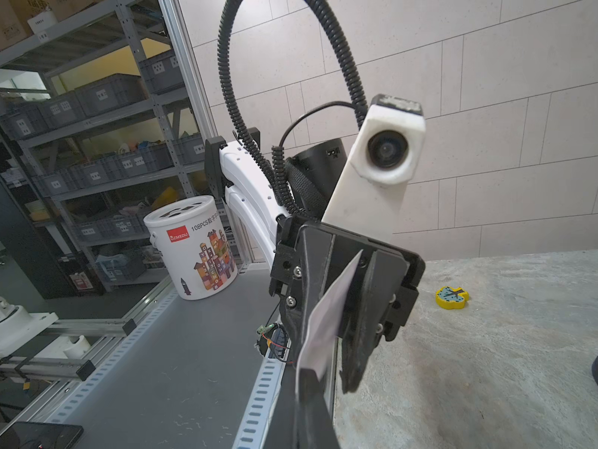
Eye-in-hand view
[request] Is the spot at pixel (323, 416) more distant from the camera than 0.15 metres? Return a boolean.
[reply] False
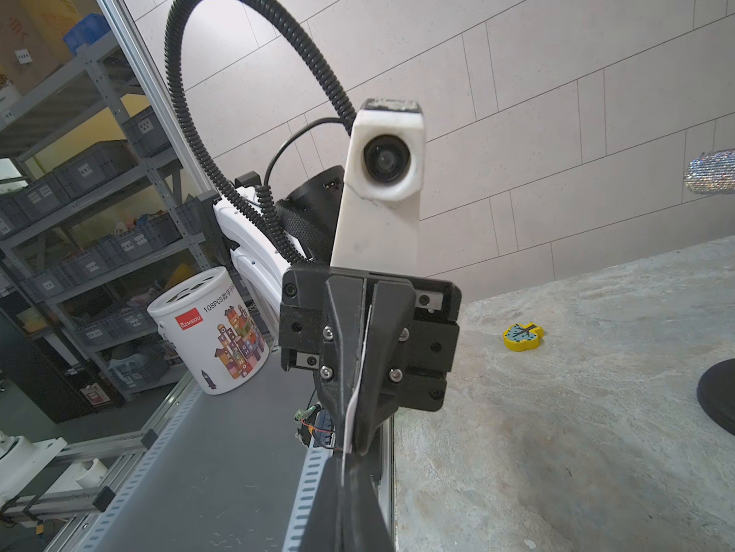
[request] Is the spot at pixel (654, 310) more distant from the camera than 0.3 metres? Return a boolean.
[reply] True
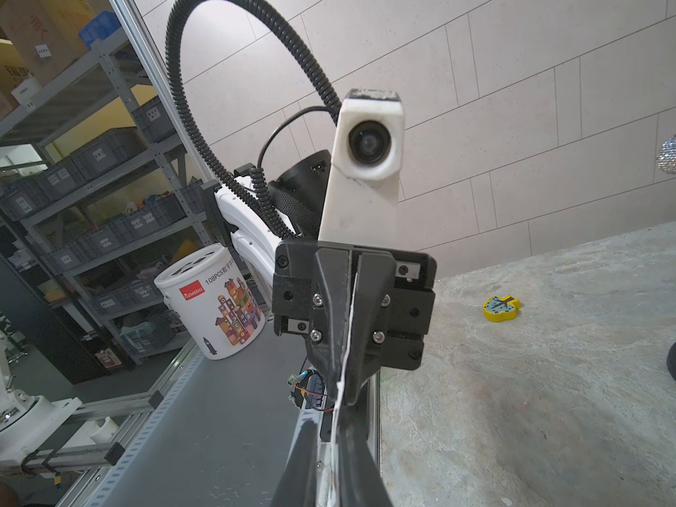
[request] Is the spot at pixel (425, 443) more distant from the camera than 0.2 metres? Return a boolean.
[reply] True
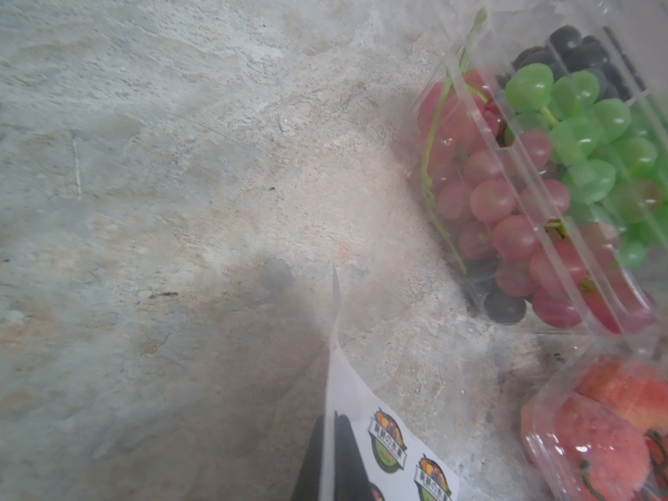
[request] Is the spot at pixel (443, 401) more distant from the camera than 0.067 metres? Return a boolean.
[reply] True
